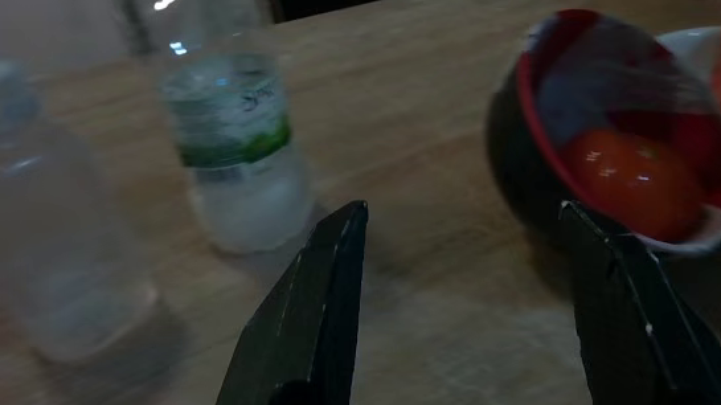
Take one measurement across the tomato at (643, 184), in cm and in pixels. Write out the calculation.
True size: about 6.8 cm
Opposite edges: (571, 142), (702, 219)
Size in pixels = sqrt((702 - 571)^2 + (219 - 142)^2) = 152 px
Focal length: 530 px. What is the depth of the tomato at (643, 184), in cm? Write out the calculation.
Depth = focal length * true size / size in pixels = 530 * 6.8 / 152 = 23.7 cm
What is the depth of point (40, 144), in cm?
20.6
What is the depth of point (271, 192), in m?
0.269
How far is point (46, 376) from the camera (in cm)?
22.5
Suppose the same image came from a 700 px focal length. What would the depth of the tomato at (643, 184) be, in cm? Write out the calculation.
Depth = focal length * true size / size in pixels = 700 * 6.8 / 152 = 31.3 cm
